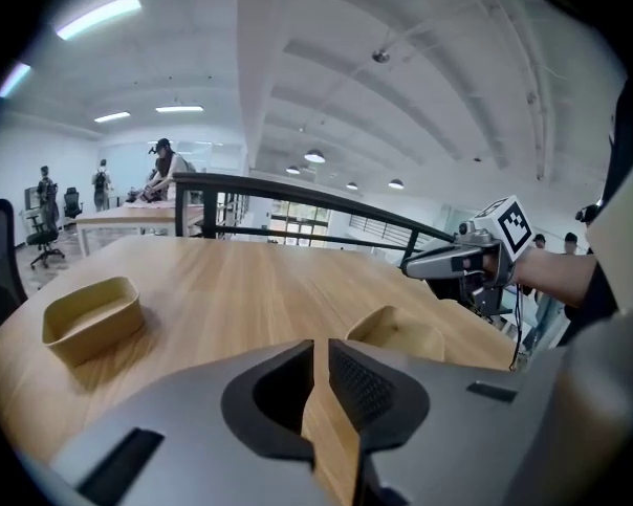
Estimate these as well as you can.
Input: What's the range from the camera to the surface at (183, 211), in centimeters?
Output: That's 61.8 cm.
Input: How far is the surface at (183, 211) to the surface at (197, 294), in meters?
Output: Roughly 0.597 m in a straight line.
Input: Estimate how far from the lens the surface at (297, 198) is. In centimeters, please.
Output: Looks like 74.3 cm.
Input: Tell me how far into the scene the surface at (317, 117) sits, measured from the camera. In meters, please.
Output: Around 3.760 m.
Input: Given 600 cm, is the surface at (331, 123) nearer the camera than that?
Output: Yep
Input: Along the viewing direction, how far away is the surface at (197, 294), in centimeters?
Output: It's about 26.6 cm away.
